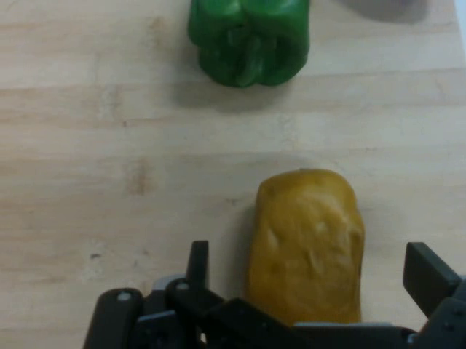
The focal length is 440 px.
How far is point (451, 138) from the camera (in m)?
0.261
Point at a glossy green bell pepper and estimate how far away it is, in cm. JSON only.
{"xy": [253, 41], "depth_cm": 24.1}
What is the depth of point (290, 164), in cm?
26.1
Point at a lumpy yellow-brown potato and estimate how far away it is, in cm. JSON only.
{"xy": [308, 247], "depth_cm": 19.9}
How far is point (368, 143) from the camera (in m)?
0.262
